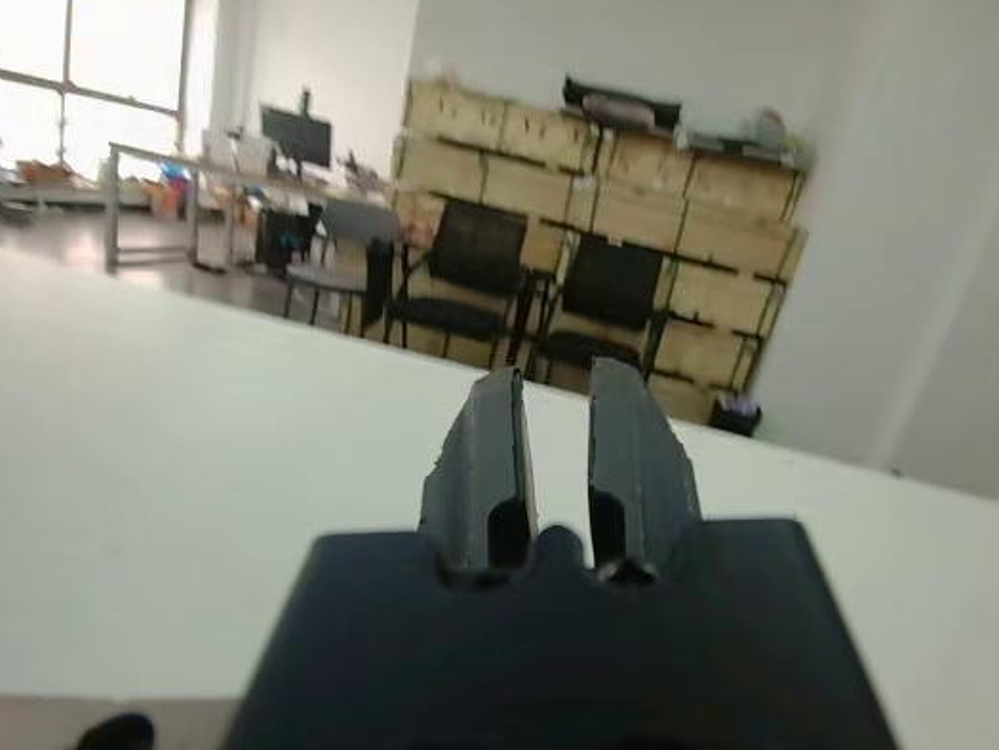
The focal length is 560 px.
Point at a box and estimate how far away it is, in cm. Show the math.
Pixel: (442, 111)
Opposite edges: (407, 102), (502, 123)
Apparent span = √((502 - 407)² + (123 - 102)²) = 97 px
Physical span ≈ 59.5 cm
Distance from the camera = focal length × physical span / apparent span = 560 × 59.5 / 97 = 343.5 cm
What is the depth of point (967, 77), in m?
2.406
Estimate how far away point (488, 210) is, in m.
2.972
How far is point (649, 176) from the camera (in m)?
3.131
